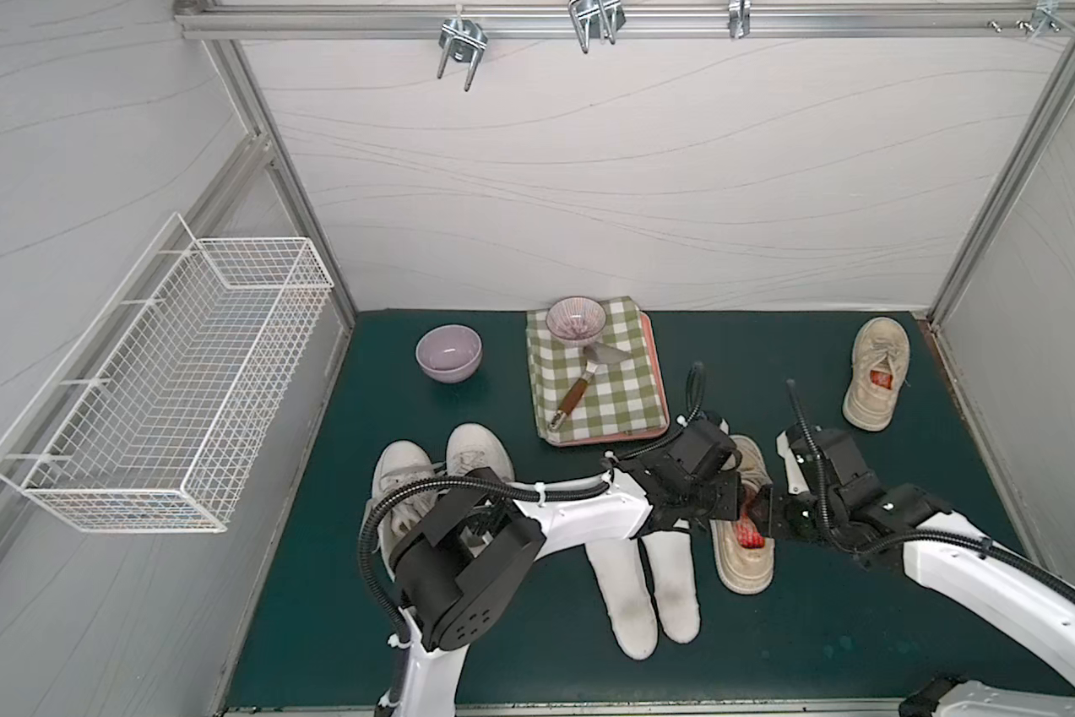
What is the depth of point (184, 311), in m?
0.75
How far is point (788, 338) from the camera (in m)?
1.18
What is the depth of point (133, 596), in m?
0.71
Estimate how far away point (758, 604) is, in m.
0.87
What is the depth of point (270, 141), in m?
0.95
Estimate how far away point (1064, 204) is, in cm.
92.5
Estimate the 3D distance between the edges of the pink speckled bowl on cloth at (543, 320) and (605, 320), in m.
0.12
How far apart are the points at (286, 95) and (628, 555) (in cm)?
84.4
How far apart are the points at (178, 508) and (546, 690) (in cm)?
48.9
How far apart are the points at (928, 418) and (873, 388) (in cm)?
14.4
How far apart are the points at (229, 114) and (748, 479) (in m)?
0.93
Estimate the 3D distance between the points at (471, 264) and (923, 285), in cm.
87.4
